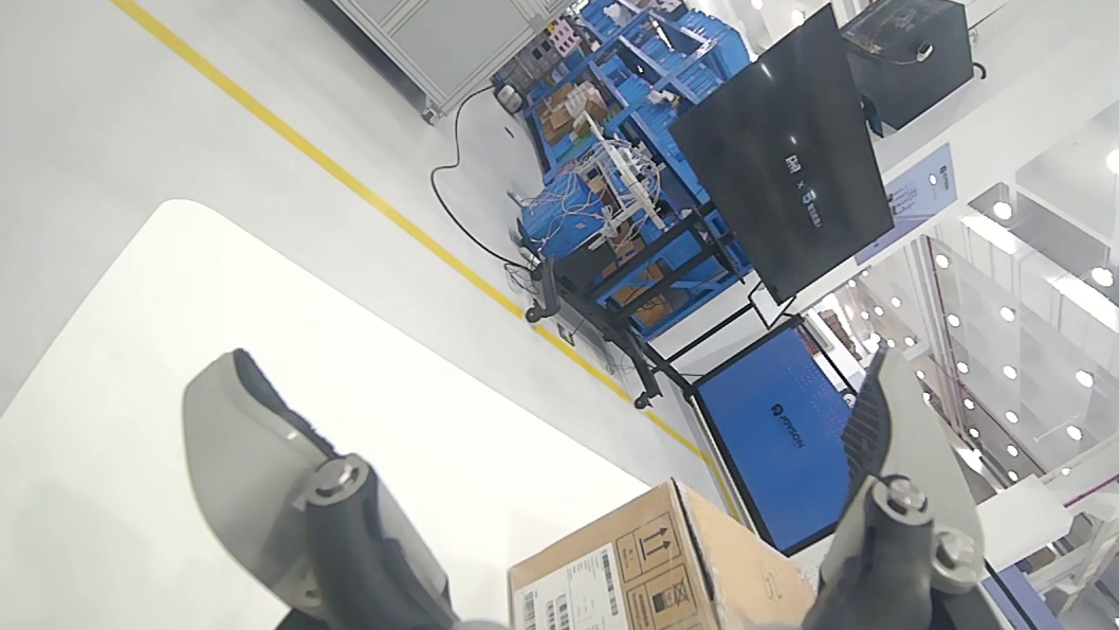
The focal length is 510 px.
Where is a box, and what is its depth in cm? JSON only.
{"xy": [662, 579], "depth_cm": 33.1}
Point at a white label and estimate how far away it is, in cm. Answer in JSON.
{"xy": [572, 610], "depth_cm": 35.6}
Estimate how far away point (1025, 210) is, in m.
4.60
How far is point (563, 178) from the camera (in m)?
3.31
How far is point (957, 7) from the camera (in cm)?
298.4
